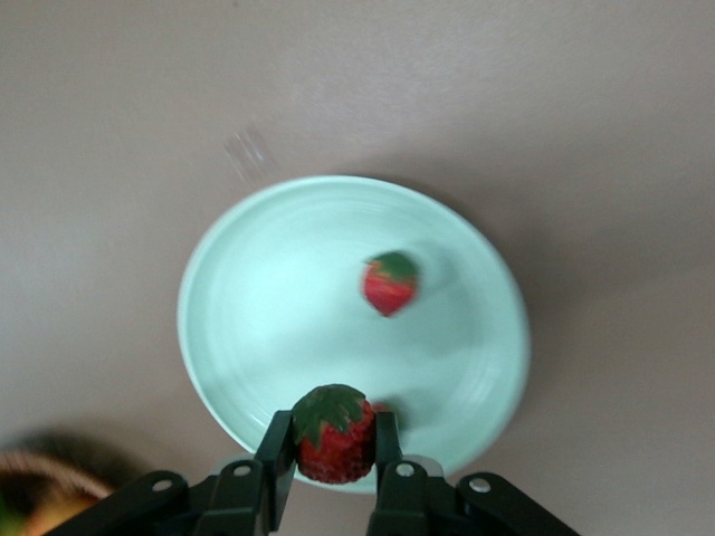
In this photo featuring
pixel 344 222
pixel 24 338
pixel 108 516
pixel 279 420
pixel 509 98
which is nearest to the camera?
pixel 108 516

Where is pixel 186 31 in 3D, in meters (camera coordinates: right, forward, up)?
(-0.093, 0.229, 0.128)

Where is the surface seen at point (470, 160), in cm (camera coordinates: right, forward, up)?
(5.8, 22.8, 5.9)

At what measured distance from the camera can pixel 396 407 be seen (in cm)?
27.4

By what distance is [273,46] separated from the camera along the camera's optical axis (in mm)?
225

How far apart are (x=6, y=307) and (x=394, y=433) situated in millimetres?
306

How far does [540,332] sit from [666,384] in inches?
3.12

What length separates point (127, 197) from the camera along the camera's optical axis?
26.2 cm

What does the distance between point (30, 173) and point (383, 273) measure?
0.229 m

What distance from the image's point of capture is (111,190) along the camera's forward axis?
263mm

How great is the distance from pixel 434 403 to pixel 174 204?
0.199 m

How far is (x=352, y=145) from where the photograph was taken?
0.234 metres

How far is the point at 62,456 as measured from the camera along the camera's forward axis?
1.102 ft

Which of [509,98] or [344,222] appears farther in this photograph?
[344,222]

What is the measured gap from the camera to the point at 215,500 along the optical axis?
0.331ft

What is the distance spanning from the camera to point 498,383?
24.3 cm

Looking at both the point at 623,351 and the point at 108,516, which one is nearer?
the point at 108,516
